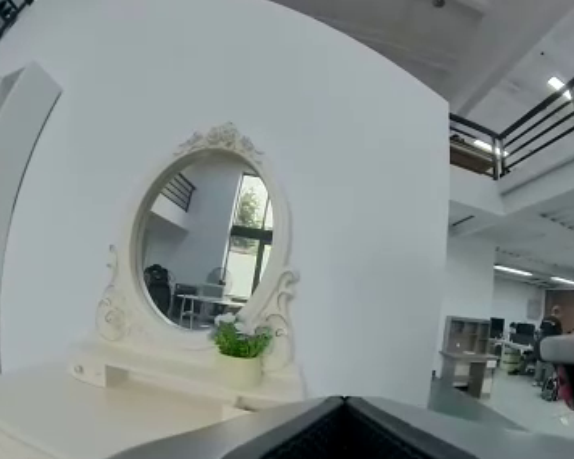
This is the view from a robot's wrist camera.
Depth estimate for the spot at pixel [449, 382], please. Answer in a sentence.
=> The distance from the camera to the spot at pixel [449, 382] is 2.928 m.
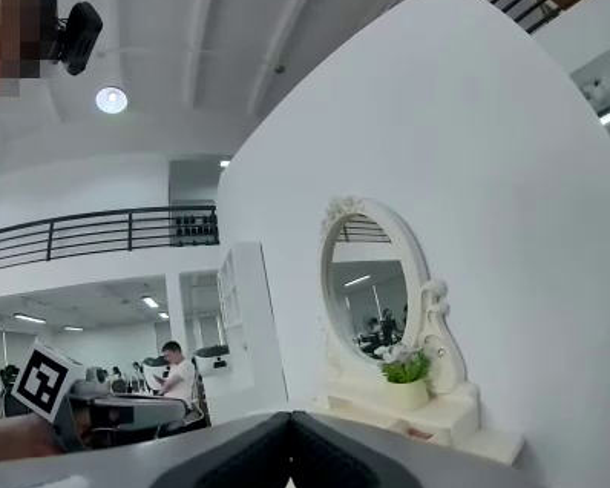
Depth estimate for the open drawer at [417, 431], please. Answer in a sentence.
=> The distance from the camera to the open drawer at [417, 431] is 0.446 m.
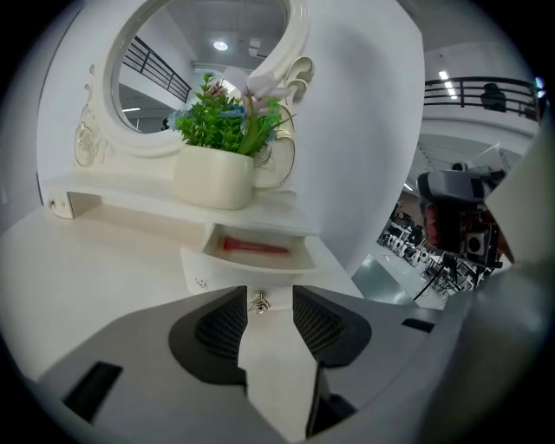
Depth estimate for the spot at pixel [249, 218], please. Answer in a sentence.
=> The distance from the camera to the spot at pixel [249, 218] is 0.179 m.
